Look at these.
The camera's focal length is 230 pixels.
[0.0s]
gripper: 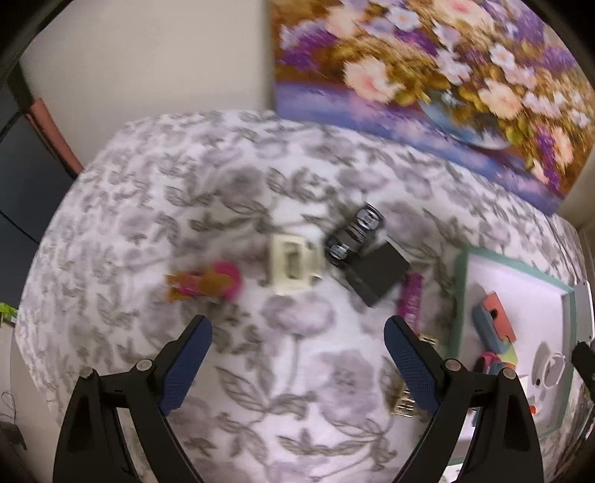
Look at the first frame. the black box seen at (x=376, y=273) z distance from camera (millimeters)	196
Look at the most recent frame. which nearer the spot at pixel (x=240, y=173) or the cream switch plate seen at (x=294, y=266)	cream switch plate seen at (x=294, y=266)
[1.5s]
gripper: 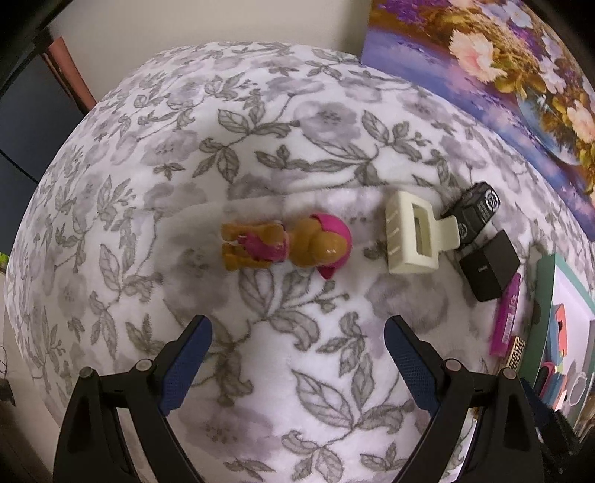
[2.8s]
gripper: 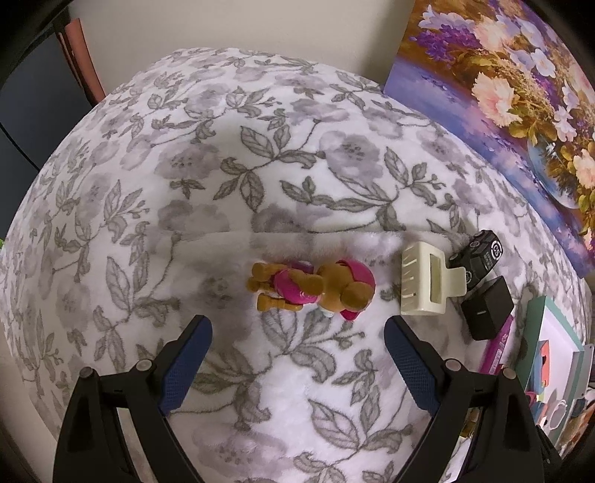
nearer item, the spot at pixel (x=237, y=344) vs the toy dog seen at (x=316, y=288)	toy dog seen at (x=316, y=288)
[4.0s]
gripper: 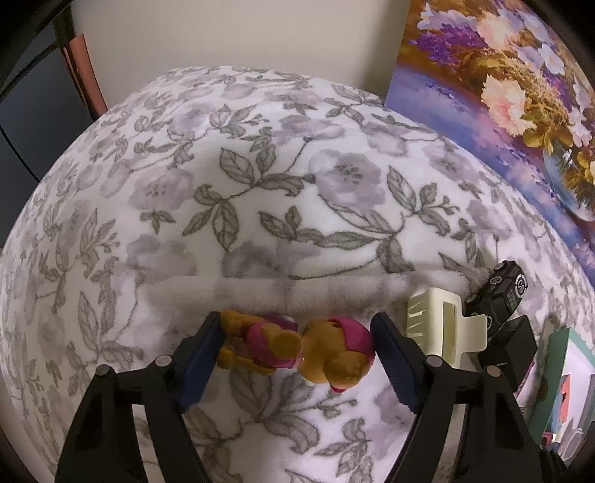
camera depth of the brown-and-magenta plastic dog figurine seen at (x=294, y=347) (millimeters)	91
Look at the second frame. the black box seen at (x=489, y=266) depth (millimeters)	124
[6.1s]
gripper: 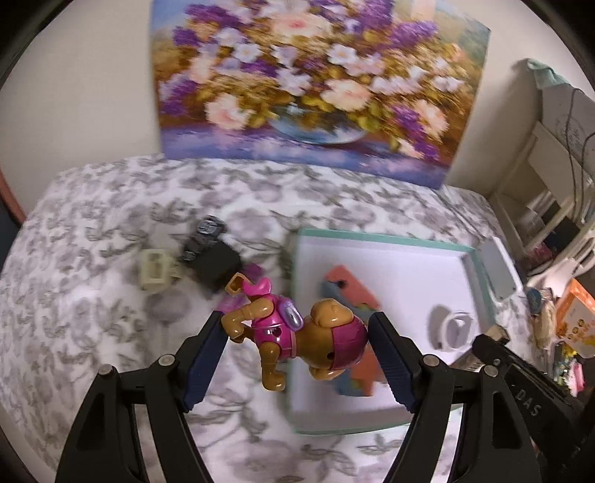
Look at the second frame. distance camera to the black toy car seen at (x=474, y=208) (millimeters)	138
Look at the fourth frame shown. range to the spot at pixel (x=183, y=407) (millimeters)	57
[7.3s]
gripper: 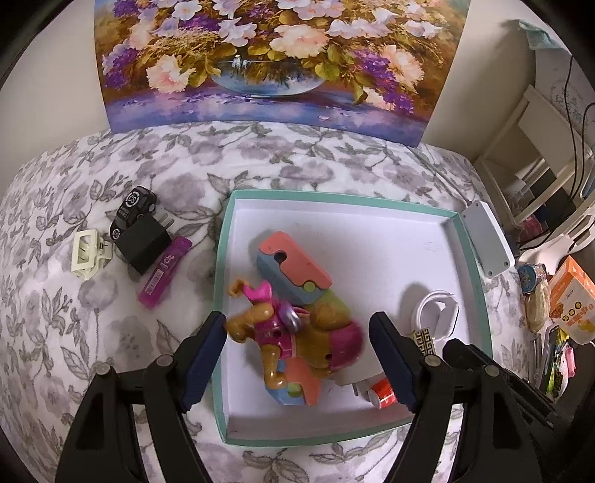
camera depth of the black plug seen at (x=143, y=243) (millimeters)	186
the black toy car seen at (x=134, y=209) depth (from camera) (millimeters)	200
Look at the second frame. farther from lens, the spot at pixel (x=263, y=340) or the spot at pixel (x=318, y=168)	spot at pixel (x=318, y=168)
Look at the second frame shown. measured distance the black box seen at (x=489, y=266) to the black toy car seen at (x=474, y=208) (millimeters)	47
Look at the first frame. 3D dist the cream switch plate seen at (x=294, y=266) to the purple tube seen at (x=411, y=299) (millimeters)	119
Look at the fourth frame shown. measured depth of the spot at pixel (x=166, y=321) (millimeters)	128
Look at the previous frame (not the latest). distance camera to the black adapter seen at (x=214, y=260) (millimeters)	254
